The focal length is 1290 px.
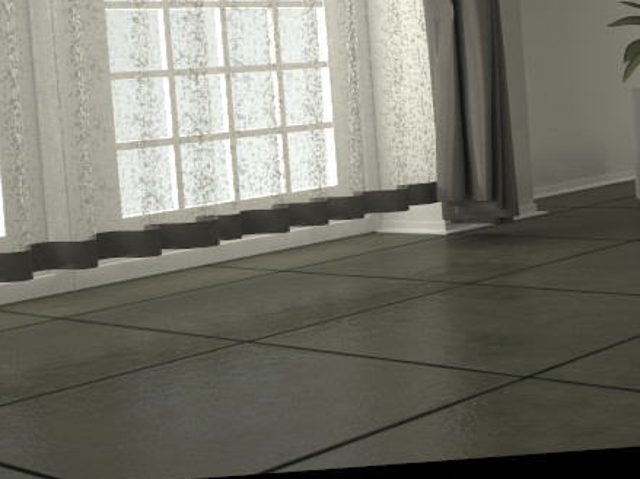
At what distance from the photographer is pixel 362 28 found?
3.26 meters

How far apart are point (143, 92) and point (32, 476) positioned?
130 cm

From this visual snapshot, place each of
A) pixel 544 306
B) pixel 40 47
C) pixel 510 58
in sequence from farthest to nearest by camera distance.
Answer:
1. pixel 510 58
2. pixel 40 47
3. pixel 544 306

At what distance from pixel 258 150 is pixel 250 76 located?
0.17m

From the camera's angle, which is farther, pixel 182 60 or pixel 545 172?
pixel 545 172

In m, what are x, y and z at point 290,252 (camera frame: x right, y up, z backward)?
(-0.07, -0.03, -3.42)

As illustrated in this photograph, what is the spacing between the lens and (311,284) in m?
2.85

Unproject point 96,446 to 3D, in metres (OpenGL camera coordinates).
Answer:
(-0.28, -0.26, -1.69)

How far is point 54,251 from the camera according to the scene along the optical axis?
2.72 metres

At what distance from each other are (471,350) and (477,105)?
1227mm

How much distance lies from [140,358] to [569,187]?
251 cm

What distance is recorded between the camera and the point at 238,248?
133 inches

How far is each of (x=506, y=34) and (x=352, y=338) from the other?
1.74m

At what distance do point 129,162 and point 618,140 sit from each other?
7.80 ft

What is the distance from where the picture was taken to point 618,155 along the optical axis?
15.2 ft

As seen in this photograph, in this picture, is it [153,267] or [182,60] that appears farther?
[153,267]

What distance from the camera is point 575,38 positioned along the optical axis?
174 inches

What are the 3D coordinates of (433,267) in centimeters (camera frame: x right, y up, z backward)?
(26, -6, -294)

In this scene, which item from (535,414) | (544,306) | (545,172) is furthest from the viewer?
(545,172)

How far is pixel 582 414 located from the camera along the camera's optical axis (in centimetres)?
160

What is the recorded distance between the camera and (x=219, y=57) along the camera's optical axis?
2928mm

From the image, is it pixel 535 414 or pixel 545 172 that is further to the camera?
pixel 545 172

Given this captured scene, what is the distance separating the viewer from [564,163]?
4400mm
